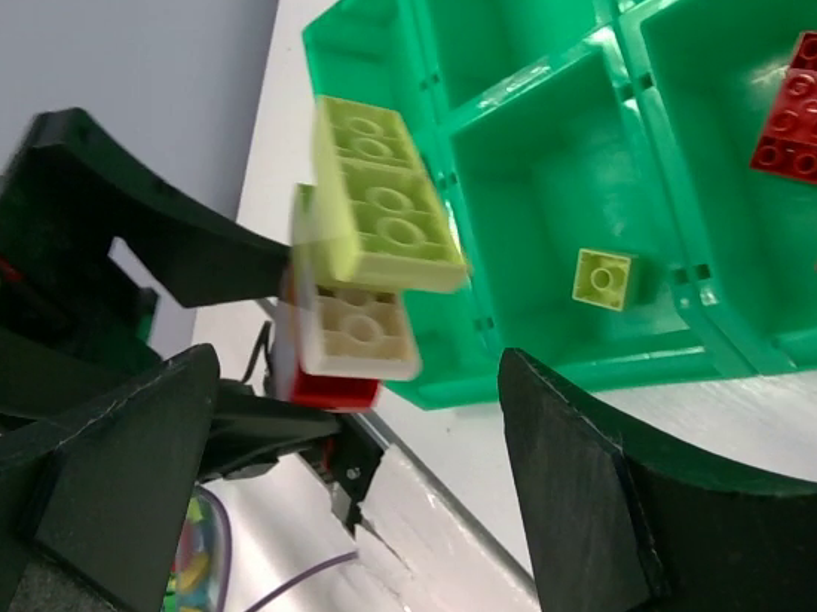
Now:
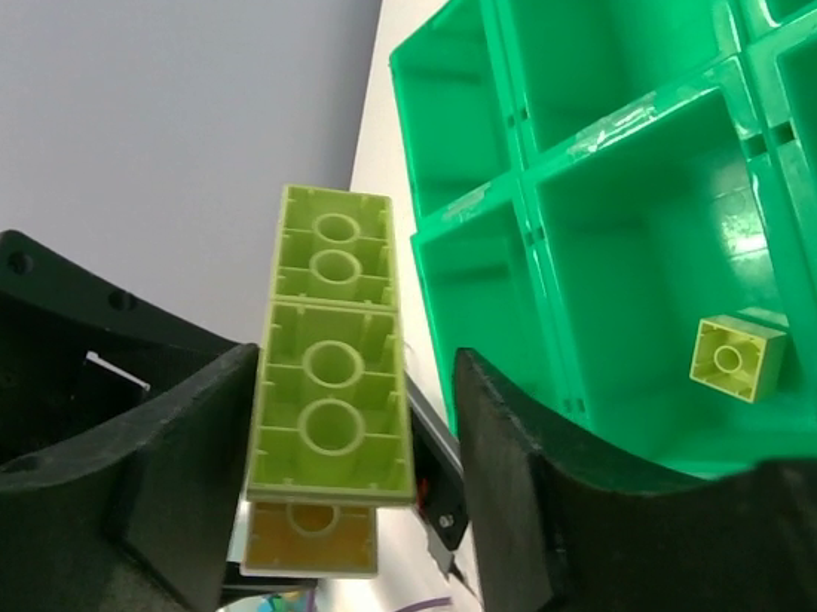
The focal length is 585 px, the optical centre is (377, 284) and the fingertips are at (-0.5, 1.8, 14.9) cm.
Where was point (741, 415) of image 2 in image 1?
[611, 326]
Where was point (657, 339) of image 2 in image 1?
[545, 269]
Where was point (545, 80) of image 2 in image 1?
[452, 51]
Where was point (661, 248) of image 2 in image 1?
[546, 196]
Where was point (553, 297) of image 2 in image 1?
[464, 233]
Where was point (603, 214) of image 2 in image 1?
[501, 166]
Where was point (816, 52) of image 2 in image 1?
[666, 22]
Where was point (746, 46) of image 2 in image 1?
[617, 17]
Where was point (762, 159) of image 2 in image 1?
[630, 102]
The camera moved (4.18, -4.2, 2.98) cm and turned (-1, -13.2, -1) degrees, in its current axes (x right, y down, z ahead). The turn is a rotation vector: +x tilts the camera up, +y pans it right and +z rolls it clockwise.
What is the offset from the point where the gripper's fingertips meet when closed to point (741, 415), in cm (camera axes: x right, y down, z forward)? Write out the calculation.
Same point in image 1: (611, 326)
Lens distortion: small
Without the rotation = (611, 326) rotated by (1, 13.2, 1) degrees = (785, 327)
Shift in y = 327 - 415 = -88 px
Pixels from centre = 327 - 284 = 43 px
Depth = (focal length * move down - pixels from centre * move ahead) / shift = (585 * (-4.2) - 43 * 2.98) / (-88) = (-2457 - 128.14) / (-88) = -2585.14 / (-88) = 29.4 cm
Right of the camera ~ 18.6 cm
Down from the camera ~ 6.6 cm
From the fingertips = (right, down, depth) - fingertips = (18.6, 6.6, 29.4) - (-0.5, 1.8, 14.9) = (19.1, 4.8, 14.5) cm
Would closing now pinch that exact spot? no
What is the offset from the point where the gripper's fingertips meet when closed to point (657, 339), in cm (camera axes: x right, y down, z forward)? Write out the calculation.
Same point in image 1: (545, 269)
Lens distortion: small
Without the rotation = (545, 269) rotated by (1, 13.2, 1) degrees = (705, 261)
Shift in y = 261 - 339 = -78 px
Pixels from centre = 261 - 284 = -23 px
Depth = (focal length * move down - pixels from centre * move ahead) / shift = (585 * (-4.2) - (-23) * 2.98) / (-78) = (-2457 - (-68.54)) / (-78) = -2388.46 / (-78) = 30.6 cm
Right of the camera ~ 14.8 cm
Down from the camera ~ 2.9 cm
From the fingertips = (right, down, depth) - fingertips = (14.8, 2.9, 30.6) - (-0.5, 1.8, 14.9) = (15.3, 1.1, 15.7) cm
Would closing now pinch that exact spot? no
